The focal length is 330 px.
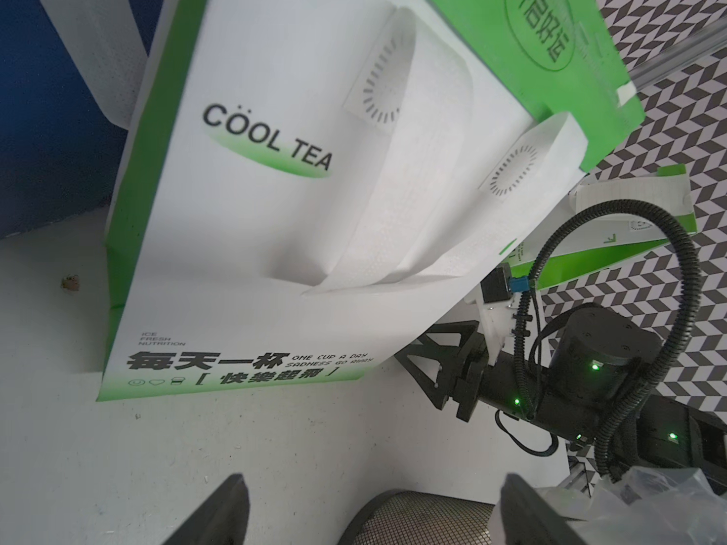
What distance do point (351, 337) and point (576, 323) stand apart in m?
0.19

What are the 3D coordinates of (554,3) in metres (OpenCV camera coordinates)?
(0.061, -0.080, 0.113)

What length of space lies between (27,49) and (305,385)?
0.27m

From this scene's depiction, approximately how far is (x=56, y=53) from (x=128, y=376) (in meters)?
0.14

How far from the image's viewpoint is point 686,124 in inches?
24.34

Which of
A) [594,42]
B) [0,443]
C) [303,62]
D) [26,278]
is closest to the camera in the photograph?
[303,62]

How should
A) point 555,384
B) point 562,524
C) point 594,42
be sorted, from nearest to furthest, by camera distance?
1. point 562,524
2. point 594,42
3. point 555,384

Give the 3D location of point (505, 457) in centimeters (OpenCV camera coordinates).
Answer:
(22.5, 27.7, 51.4)

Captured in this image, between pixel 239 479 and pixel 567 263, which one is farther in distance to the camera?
pixel 567 263

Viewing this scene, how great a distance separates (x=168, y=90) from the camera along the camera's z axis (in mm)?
94

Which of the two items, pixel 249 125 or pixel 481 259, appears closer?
pixel 249 125

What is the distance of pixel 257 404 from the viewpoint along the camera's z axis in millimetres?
283

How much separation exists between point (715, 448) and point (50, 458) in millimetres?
470

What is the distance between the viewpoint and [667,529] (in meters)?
0.17

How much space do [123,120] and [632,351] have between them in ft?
1.13

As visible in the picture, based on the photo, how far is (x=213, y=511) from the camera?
0.232 ft

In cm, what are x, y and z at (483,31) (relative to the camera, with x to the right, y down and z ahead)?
(3.7, -7.0, 11.0)

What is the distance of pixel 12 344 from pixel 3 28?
173 mm

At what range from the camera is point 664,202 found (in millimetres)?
474

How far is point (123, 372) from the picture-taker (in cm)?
17.2

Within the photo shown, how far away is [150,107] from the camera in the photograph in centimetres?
10.7

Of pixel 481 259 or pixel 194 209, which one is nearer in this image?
pixel 194 209

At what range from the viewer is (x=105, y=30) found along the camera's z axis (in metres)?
0.13
